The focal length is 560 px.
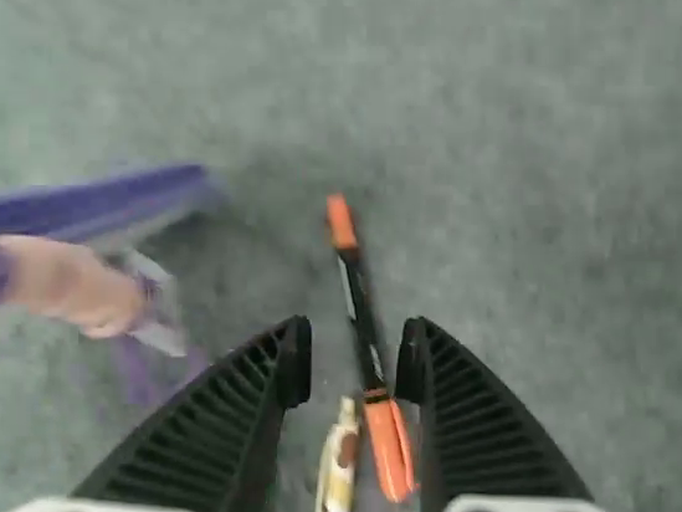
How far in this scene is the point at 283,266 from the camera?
0.900ft

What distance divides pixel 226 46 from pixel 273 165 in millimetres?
80

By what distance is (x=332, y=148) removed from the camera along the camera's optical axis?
11.27 inches

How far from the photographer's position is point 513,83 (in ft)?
0.916

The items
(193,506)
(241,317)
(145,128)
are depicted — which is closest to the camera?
(193,506)

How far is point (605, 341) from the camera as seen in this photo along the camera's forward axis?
241 millimetres

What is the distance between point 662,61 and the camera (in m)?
0.269

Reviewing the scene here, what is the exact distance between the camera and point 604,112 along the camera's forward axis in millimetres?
267

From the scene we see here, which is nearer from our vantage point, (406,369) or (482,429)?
(482,429)

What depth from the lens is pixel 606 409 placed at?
235mm

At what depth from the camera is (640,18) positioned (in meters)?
0.277

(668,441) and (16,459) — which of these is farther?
(16,459)

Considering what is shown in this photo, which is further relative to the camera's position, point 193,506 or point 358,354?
point 358,354

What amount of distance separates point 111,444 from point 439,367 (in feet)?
0.690

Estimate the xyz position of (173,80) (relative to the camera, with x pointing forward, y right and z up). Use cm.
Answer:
(31.3, -9.3, 9.8)

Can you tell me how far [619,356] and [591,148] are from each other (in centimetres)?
9.7

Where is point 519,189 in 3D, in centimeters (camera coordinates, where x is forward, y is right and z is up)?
(26.5, 8.5, 3.2)

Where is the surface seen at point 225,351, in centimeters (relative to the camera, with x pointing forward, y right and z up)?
(26.9, -5.5, -4.5)

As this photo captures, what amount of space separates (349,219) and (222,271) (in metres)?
0.068

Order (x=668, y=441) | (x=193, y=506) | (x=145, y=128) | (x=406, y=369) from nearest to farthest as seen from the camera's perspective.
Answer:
(x=193, y=506), (x=406, y=369), (x=668, y=441), (x=145, y=128)

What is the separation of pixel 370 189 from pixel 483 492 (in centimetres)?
20.7

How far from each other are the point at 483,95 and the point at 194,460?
9.55 inches

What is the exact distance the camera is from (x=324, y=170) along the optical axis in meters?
0.284
